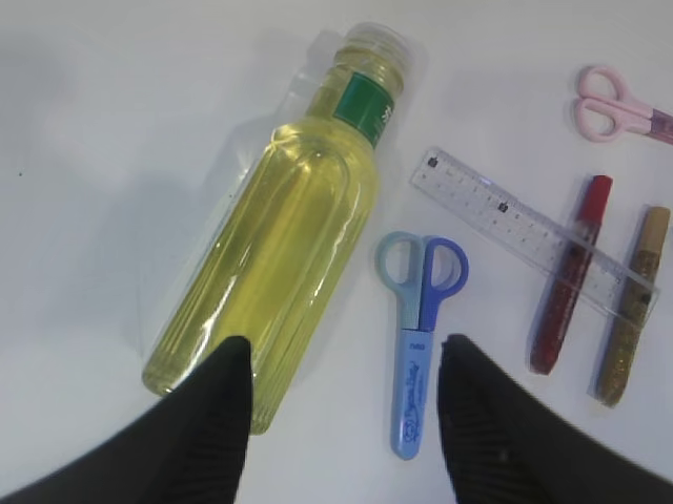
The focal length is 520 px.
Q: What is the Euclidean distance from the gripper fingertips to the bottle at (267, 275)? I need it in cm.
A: From the fingertips, the distance to the bottle at (267, 275) comes to 10.9 centimeters.
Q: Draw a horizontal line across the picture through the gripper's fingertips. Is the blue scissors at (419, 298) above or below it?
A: The blue scissors at (419, 298) appears above the gripper's fingertips in the picture.
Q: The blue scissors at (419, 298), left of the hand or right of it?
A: In this image, the blue scissors at (419, 298) sits on the gripper's right.
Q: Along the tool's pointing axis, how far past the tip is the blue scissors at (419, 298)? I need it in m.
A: The remaining forward travel before the fingers are even with the blue scissors at (419, 298) is 0.158 meters.
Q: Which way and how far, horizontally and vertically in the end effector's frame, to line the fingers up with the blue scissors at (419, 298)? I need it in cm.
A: Aligning the claw with the blue scissors at (419, 298) in the gripper's frame takes 4.3 centimeters right and 6.5 centimeters down.
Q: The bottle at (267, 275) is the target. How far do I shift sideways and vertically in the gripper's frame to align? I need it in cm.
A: The alignment correction needed for the bottle at (267, 275) in gripper coordinates is 3.3 centimeters left and 2.3 centimeters down.
